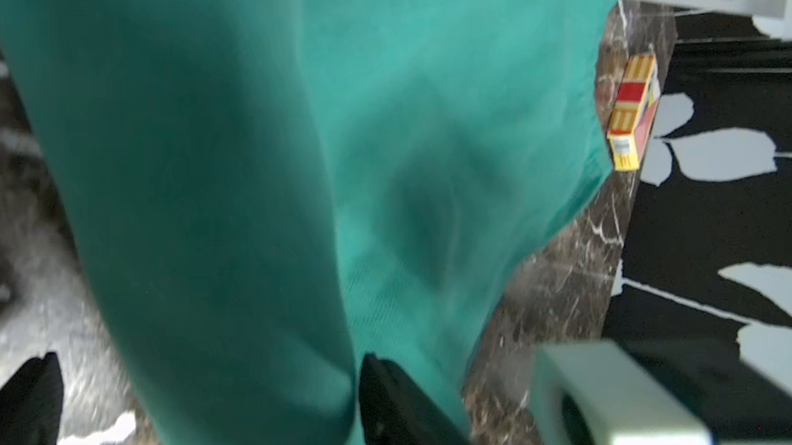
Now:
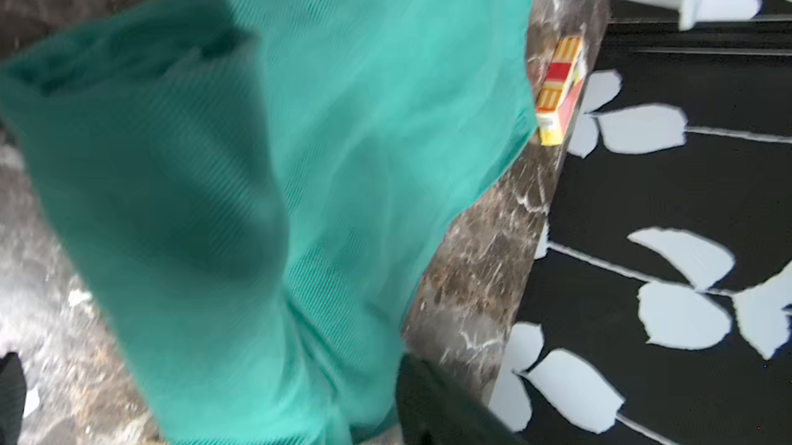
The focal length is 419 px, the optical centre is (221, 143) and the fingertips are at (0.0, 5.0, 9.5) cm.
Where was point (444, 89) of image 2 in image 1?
[516, 87]
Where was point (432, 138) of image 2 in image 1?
[503, 145]
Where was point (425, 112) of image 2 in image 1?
[494, 112]
